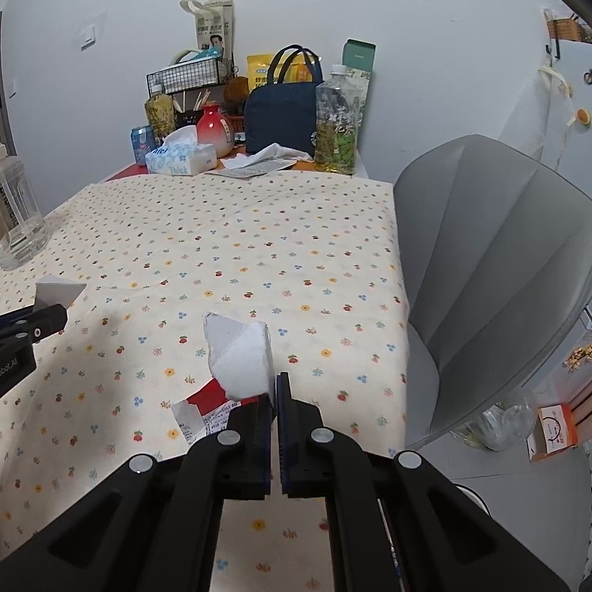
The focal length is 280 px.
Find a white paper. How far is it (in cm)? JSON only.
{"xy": [240, 353], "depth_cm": 11.1}
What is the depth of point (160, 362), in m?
0.211
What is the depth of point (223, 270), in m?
0.292
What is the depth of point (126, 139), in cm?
93.9
